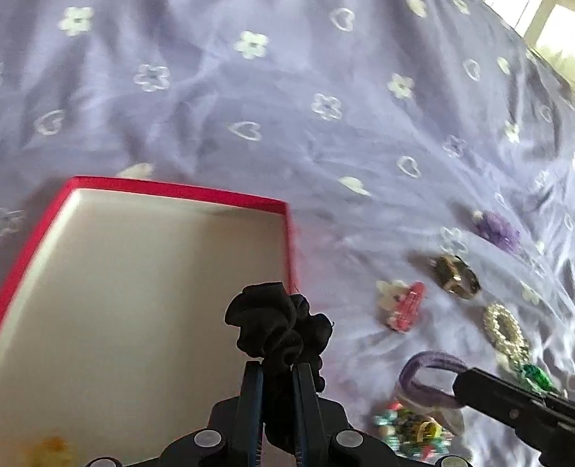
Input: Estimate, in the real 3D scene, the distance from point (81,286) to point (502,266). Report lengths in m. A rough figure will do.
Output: Looks like 0.48 m.
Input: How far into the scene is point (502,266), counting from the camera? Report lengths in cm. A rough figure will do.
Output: Maybe 40 cm.
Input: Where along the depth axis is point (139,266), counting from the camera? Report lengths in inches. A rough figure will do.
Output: Roughly 10 in.
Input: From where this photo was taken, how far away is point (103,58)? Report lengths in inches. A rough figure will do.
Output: Depth: 14 in.
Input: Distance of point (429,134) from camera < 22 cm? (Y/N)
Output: N
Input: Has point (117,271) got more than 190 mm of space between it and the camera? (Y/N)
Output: Y
